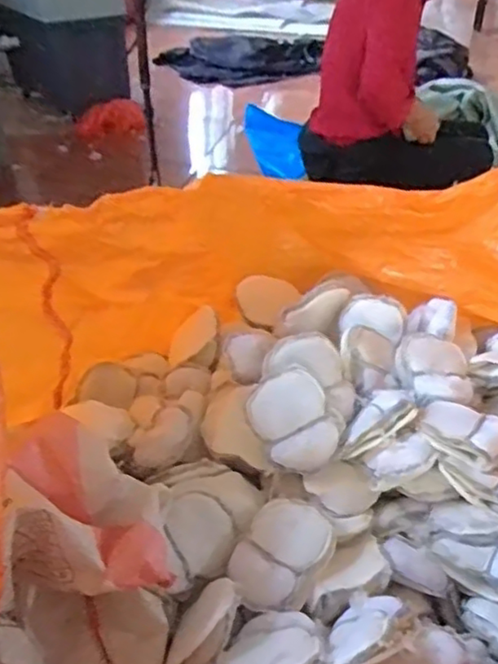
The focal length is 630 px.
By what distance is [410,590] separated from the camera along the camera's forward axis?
3.046ft

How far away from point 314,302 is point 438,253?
0.280m

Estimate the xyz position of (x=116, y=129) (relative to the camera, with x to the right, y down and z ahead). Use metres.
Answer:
(-0.525, -0.798, 2.836)

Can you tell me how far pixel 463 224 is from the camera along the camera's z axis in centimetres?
129.6

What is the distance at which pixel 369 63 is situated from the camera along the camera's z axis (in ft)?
5.084

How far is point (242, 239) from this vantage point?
1389 millimetres

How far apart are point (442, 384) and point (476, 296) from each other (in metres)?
0.257

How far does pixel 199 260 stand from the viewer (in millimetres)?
1348

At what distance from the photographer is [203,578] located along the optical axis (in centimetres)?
89.8

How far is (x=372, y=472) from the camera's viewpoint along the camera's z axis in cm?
99.0

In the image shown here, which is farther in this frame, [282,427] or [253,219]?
[253,219]

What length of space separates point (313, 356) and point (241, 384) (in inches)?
5.32

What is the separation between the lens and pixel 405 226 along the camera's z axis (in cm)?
134.7

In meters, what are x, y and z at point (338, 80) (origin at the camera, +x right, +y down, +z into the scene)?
(0.230, -0.608, 1.691)

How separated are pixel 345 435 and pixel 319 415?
6.1 centimetres

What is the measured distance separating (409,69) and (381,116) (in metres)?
0.114

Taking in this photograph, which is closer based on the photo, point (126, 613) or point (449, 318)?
point (126, 613)

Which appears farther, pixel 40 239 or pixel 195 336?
pixel 195 336

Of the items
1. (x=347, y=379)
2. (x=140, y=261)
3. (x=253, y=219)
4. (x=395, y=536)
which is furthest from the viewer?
(x=253, y=219)

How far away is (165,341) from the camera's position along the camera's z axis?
1360mm

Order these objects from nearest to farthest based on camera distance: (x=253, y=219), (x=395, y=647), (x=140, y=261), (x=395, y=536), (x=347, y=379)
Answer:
(x=395, y=647) → (x=395, y=536) → (x=347, y=379) → (x=140, y=261) → (x=253, y=219)

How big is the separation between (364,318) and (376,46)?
26.76 inches

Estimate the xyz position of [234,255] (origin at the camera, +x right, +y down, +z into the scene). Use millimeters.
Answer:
(-26, -153, 1394)
